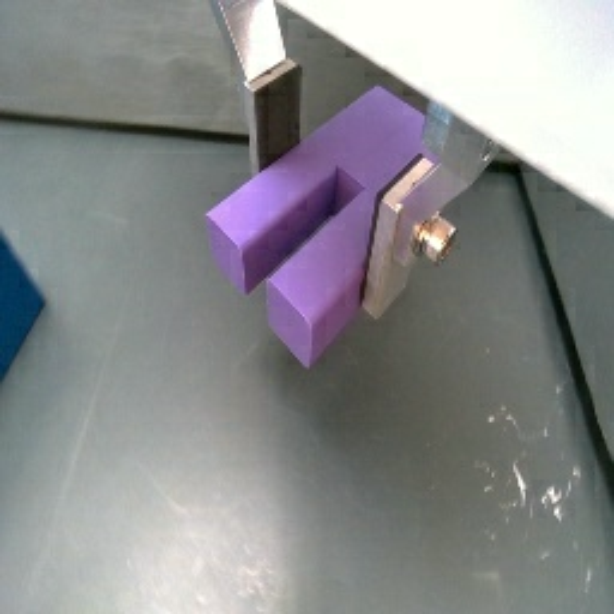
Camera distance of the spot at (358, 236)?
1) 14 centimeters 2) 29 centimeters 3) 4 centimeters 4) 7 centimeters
1
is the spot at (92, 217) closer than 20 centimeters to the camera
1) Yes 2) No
2
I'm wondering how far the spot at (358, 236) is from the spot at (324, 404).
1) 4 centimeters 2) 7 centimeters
2
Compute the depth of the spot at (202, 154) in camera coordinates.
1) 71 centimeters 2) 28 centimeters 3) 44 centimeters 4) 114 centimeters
2
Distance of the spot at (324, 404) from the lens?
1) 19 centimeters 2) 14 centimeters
1
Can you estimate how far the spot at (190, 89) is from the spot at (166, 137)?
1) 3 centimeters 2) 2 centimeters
1
